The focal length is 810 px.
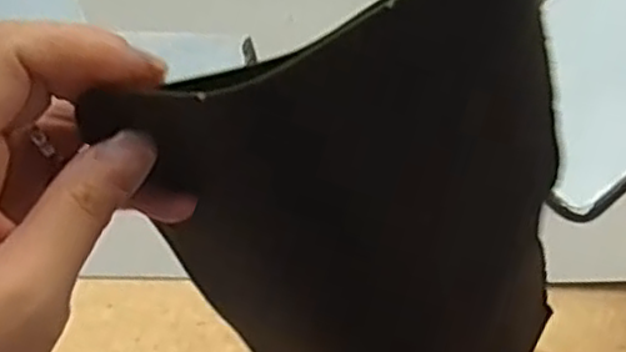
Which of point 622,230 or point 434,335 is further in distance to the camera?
point 622,230

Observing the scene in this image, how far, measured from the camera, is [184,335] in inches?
21.63

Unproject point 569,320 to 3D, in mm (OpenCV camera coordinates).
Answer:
(180, 101, 559)

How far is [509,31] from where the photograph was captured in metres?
0.242

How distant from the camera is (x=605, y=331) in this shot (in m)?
0.554

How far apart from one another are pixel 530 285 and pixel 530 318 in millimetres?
26

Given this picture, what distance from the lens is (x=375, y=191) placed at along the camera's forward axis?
0.887 feet

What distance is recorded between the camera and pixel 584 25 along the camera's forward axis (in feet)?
2.037

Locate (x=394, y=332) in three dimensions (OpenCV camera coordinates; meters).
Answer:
(0.033, 0.064, 0.324)

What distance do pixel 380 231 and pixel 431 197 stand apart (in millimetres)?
22

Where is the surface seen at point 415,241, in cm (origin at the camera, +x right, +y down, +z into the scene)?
(3.7, 2.4, 28.9)

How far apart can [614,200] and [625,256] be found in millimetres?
42

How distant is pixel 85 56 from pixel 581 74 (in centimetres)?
47.5

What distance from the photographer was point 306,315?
1.047 feet

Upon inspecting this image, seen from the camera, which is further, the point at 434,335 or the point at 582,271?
the point at 582,271

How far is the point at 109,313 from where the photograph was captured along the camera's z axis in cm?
55.7

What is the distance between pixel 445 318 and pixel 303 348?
6.1 cm

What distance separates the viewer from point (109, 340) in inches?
21.74

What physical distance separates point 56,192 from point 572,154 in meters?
0.451

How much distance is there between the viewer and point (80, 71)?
21.6 centimetres
